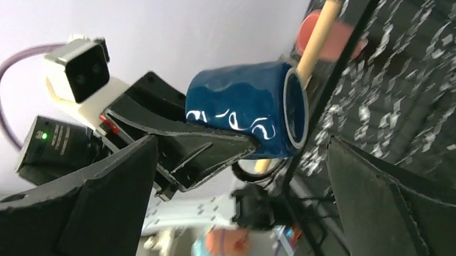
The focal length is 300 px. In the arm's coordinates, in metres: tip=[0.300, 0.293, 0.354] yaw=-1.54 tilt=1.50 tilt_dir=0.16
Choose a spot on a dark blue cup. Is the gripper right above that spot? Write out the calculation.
Dark blue cup: at (258, 100)
Spot straight below the gripper: right of the picture
Gap right in the picture ≈ -0.039 m
Gap up in the picture ≈ 0.056 m
Picture right, in the arm's axes = (cos(yaw), sin(yaw)) = (cos(-1.54), sin(-1.54)) = (0.031, -1.000)
Picture up, in the arm's axes = (-sin(yaw), cos(yaw)) = (1.000, 0.031)
Move = gap right * picture right + gap up * picture up = -0.039 * (0.031, -1.000) + 0.056 * (1.000, 0.031) = (0.055, 0.041) m
Target = tip + move = (0.300, 0.293) + (0.055, 0.041) = (0.355, 0.334) m
Length of the move = sqrt(0.055^2 + 0.041^2) = 0.069 m
Lined up (within 0.02 m)? 0.069 >= 0.02, so no
